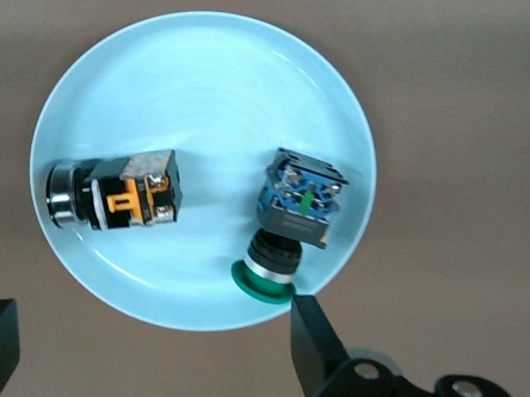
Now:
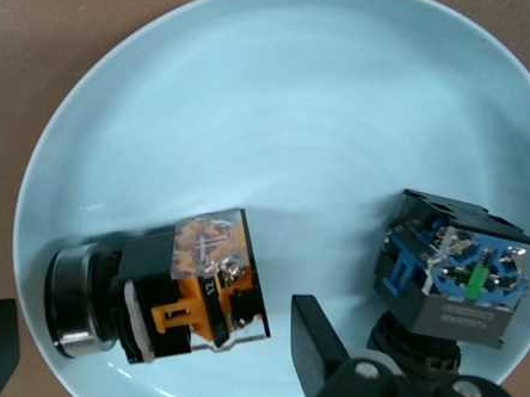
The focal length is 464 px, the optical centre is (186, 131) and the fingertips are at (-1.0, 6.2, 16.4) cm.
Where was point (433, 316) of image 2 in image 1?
[278, 221]
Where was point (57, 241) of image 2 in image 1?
[56, 160]
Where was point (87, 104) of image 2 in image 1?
[81, 74]
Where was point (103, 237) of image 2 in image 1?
[85, 160]
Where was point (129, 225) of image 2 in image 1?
[102, 155]
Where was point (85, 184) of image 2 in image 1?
[77, 126]
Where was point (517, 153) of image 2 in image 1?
[348, 129]
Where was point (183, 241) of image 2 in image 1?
[132, 163]
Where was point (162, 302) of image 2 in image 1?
[114, 193]
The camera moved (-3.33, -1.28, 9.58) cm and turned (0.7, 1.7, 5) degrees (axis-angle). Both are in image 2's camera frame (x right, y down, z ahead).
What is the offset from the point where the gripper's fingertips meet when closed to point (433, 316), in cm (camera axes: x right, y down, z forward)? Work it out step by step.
Same point in image 1: (278, 221)
Lens distortion: small
With the camera's turn undone = (278, 221) rotated by (-0.7, -1.7, -5) degrees = (272, 219)
Disparity in x = 272 − 433 = -161 px
Pixels from centre = 272 − 186 = 86 px
Depth = (focal length × move right − pixels from centre × move ahead) ÷ disparity = (464 × (-3.33) − 86 × 9.58) ÷ (-161) = (-1545.12 − 823.88) ÷ (-161) = -2369 ÷ (-161) = 14.7 cm
Right of the camera = (x − centre x) × depth ÷ focal length = (433 − 186) × 14.7 ÷ 464 = 7.8 cm
Down from the camera = (y − centre y) × depth ÷ focal length = (316 − 131) × 14.7 ÷ 464 = 5.9 cm
Offset = (right, down, depth) − fingertips = (7.8, 5.9, 14.7) − (-1.0, 6.2, 16.4) = (8.8, -0.3, -1.7) cm
Is that point where the fingertips would close? no
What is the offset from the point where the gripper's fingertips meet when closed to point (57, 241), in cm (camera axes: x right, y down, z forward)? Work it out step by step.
Same point in image 1: (56, 160)
Lens distortion: small
With the camera's turn undone = (56, 160) rotated by (-0.7, -1.7, -5) degrees = (44, 178)
Disparity in y = 178 − 241 = -63 px
Pixels from centre = 178 − 131 = 47 px
Depth = (focal length × move down − pixels from centre × move ahead) ÷ disparity = (464 × (-1.28) − 47 × 9.58) ÷ (-63) = (-593.92 − 450.26) ÷ (-63) = -1044.18 ÷ (-63) = 16.6 cm
Right of the camera = (x − centre x) × depth ÷ focal length = (57 − 186) × 16.6 ÷ 464 = -4.6 cm
Down from the camera = (y − centre y) × depth ÷ focal length = (241 − 131) × 16.6 ÷ 464 = 3.9 cm
Offset = (right, down, depth) − fingertips = (-4.6, 3.9, 16.6) − (-1.0, 6.2, 16.4) = (-3.6, -2.3, 0.2) cm
Is that point where the fingertips would close? no
